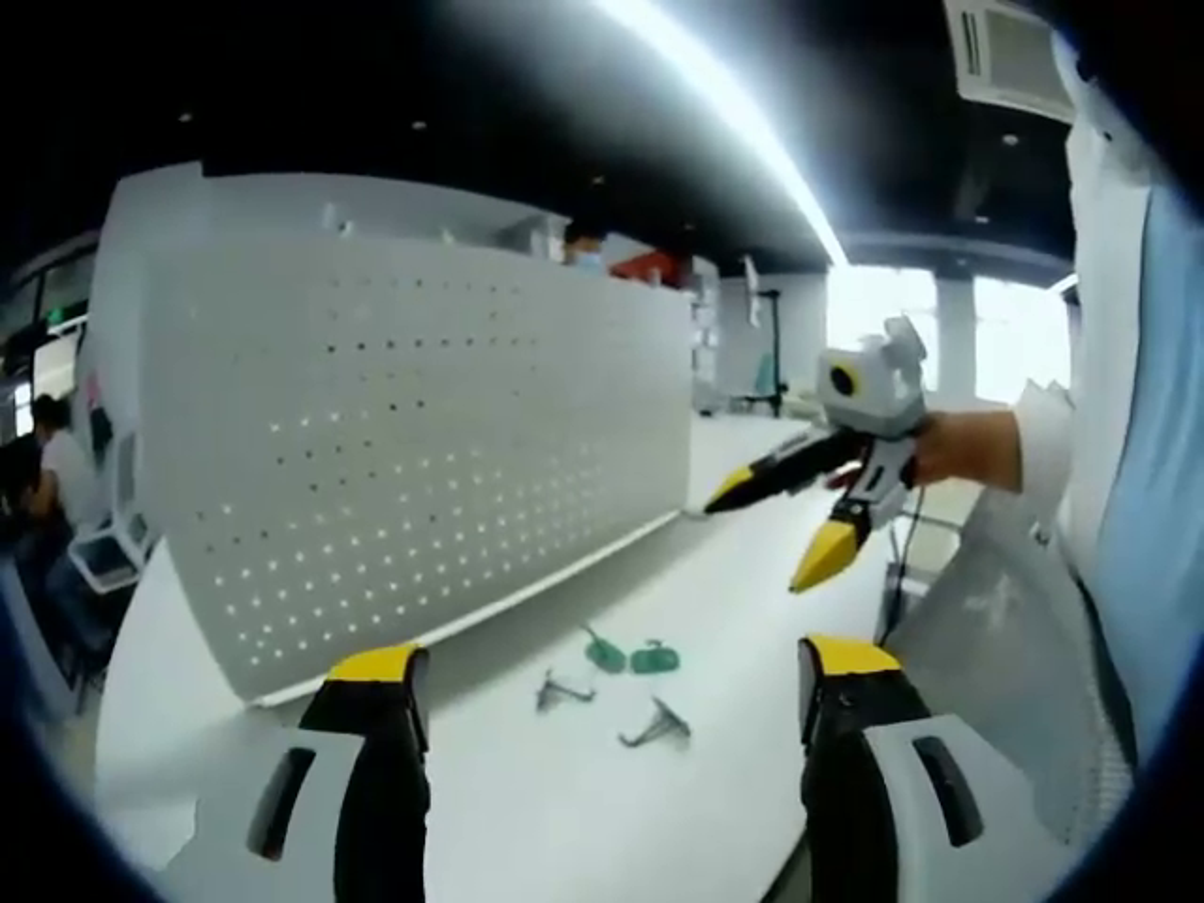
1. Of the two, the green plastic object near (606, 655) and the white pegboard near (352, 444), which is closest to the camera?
the white pegboard
